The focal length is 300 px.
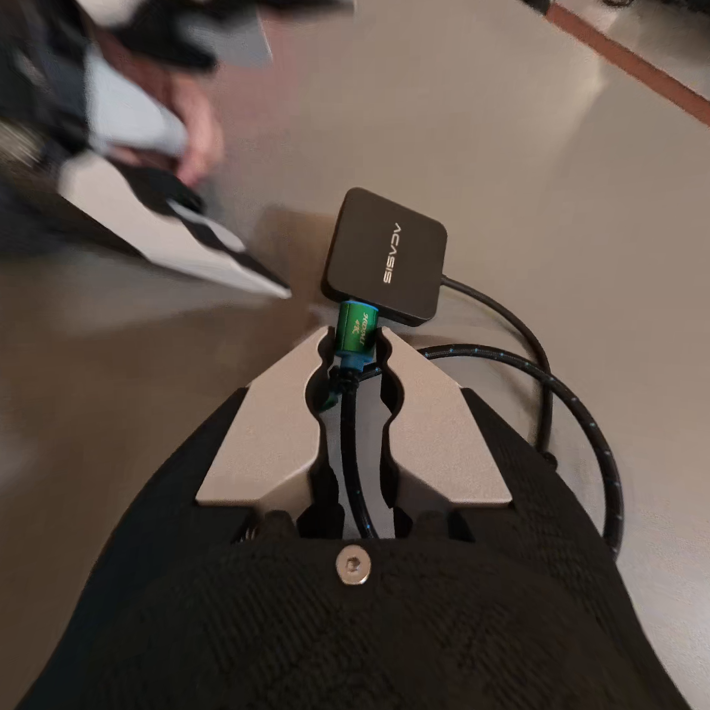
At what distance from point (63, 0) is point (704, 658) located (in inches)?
15.09

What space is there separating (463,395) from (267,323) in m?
0.139

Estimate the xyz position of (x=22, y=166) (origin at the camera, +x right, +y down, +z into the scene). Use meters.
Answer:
(-0.138, -0.079, 0.126)

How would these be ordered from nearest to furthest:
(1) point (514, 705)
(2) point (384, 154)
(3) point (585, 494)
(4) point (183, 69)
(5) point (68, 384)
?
(1) point (514, 705) < (4) point (183, 69) < (3) point (585, 494) < (5) point (68, 384) < (2) point (384, 154)

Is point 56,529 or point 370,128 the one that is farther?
point 370,128

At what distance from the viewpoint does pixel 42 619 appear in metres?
0.155

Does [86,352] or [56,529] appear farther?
[86,352]

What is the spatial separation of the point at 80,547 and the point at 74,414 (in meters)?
0.074

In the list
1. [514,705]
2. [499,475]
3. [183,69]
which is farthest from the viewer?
[183,69]

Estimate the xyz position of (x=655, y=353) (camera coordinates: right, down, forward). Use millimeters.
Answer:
(176, -1, 175)

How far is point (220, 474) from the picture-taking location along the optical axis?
69 mm

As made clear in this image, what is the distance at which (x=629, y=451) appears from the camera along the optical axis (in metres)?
0.162

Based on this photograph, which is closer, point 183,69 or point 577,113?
point 183,69

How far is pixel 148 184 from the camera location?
0.136 m

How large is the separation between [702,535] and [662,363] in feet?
0.291

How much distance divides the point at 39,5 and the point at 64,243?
15.1 centimetres

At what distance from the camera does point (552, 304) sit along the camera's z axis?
18.7 centimetres

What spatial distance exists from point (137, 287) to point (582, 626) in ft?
0.842

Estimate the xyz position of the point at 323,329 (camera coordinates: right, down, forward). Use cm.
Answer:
(-1.3, -1.1, 12.8)

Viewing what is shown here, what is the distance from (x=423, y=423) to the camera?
0.082 m

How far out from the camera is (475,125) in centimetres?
22.7

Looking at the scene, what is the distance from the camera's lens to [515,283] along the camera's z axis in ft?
0.630

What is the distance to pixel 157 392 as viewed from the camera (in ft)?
0.607
